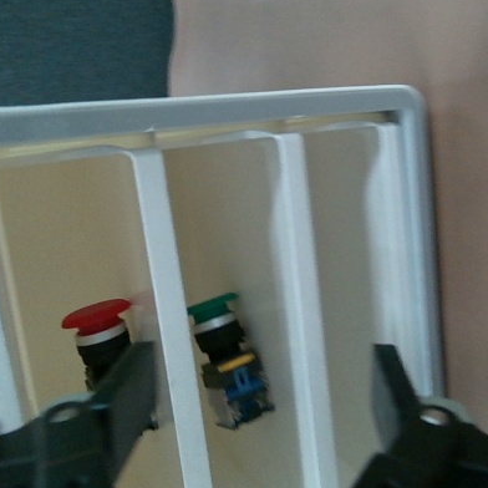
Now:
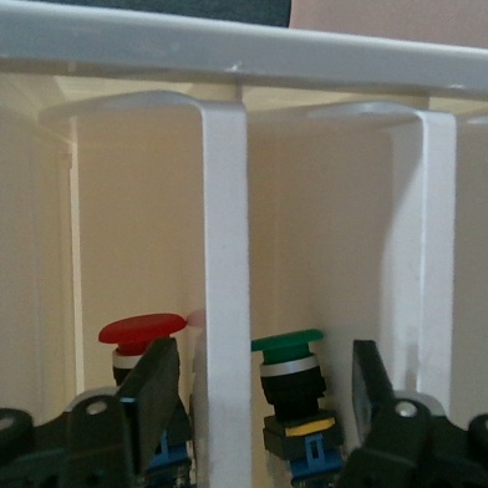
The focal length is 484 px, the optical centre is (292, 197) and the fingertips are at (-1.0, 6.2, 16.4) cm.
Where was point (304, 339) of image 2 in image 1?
[222, 300]
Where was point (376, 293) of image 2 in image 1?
[268, 261]
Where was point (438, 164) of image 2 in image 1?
[294, 168]
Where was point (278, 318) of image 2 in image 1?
[200, 287]
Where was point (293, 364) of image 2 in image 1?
[217, 320]
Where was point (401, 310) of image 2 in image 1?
[285, 278]
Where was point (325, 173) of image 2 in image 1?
[223, 175]
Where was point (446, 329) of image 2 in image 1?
[315, 292]
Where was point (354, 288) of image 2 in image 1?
[253, 259]
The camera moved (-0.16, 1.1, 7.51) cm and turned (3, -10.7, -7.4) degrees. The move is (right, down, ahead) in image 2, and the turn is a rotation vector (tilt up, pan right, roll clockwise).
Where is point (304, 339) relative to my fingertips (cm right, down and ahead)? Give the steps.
Same point in image 1: (222, 300)
Lens distortion: small
Corrected for the turn = (222, 300) rotated by (-3, 10.7, 7.4) degrees = (298, 321)
Shift in y = 321 - 339 = -18 px
Pixels from centre = 321 - 197 = 124 px
Depth = (focal length * move down - pixels from centre * move ahead) / shift = (484 * 1.1 - 124 * 7.51) / (-18) = (532.4 - 931.24) / (-18) = -398.84 / (-18) = 22.2 cm
Right of the camera = (x - centre x) * depth / focal length = (304 - 292) * 22.2 / 484 = 0.6 cm
Down from the camera = (y - centre y) * depth / focal length = (339 - 197) * 22.2 / 484 = 6.5 cm
From the fingertips = (right, down, depth) - fingertips = (0.6, 6.5, 22.2) - (-1.0, 6.2, 16.4) = (1.6, 0.3, 5.8) cm
Would the fingertips close on that exact spot? no
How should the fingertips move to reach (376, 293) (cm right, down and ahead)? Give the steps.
Same point in image 1: (268, 261)
Lens distortion: small
Corrected for the turn = (268, 261) rotated by (-3, 10.7, 7.4) degrees = (349, 290)
Shift in x = 349 - 376 = -27 px
Pixels from centre = 349 - 292 = 57 px
Depth = (focal length * move right - pixels from centre * move ahead) / shift = (484 * (-0.16) - 57 * 7.51) / (-27) = (-77.44 - 428.07) / (-27) = -505.51 / (-27) = 18.7 cm
Right of the camera = (x - centre x) * depth / focal length = (376 - 292) * 18.7 / 484 = 3.2 cm
Down from the camera = (y - centre y) * depth / focal length = (293 - 197) * 18.7 / 484 = 3.7 cm
From the fingertips = (right, down, depth) - fingertips = (3.2, 3.7, 18.7) - (-1.0, 6.2, 16.4) = (4.2, -2.5, 2.3) cm
Would the fingertips close on that exact spot? no
